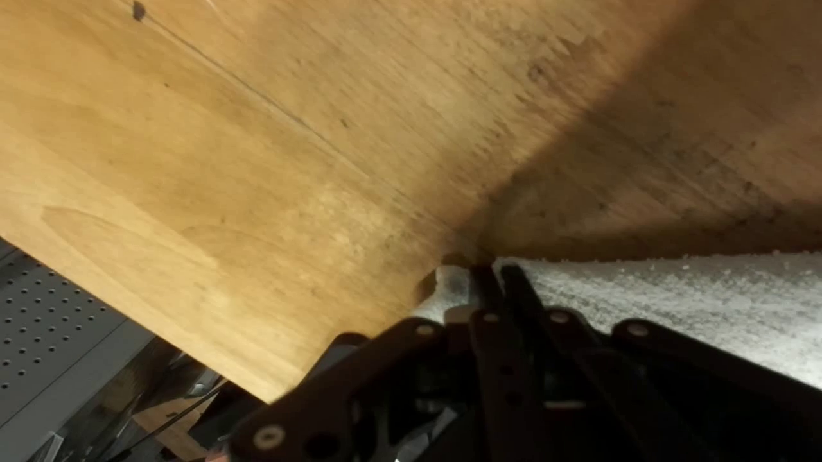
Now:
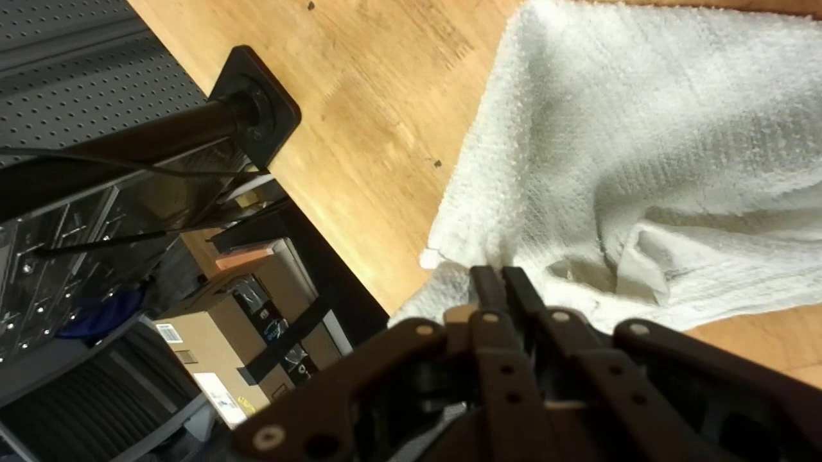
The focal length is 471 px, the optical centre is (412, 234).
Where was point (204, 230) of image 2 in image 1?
[162, 405]
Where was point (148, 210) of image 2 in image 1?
[97, 426]
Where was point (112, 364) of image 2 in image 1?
out of view
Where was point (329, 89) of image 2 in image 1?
hidden
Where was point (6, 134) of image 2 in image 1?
out of view
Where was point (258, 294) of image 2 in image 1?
out of view
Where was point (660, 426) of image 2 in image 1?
on the gripper
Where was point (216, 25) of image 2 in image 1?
[283, 312]
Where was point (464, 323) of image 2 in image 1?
on the gripper
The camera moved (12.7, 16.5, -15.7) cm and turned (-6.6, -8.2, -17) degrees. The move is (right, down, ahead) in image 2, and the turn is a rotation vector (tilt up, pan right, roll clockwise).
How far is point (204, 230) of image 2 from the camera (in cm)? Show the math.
Match in image 1: (162, 405)
Lens distortion: small
Without the rotation = (162, 405) rotated by (6.6, 8.2, 17) degrees = (220, 275)
Parallax in y = 275 - 230 = 45 px
Pixels from centre = 275 - 234 = 41 px
Depth = (focal length · move down - pixels from centre · move ahead) / parallax = (471 · 16.5 - 41 · (-15.7)) / 45 = (7771.5 - (-643.7)) / 45 = 8415.2 / 45 = 187.0 cm
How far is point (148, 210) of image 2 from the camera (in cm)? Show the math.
Match in image 1: (97, 426)
Lens distortion: small
Without the rotation = (97, 426) rotated by (6.6, 8.2, 17) degrees = (164, 274)
Parallax in y = 274 - 210 = 64 px
Pixels from centre = 274 - 234 = 40 px
Depth = (focal length · move down - pixels from centre · move ahead) / parallax = (471 · 16.5 - 40 · (-15.7)) / 64 = (7771.5 - (-628)) / 64 = 8399.5 / 64 = 131.2 cm
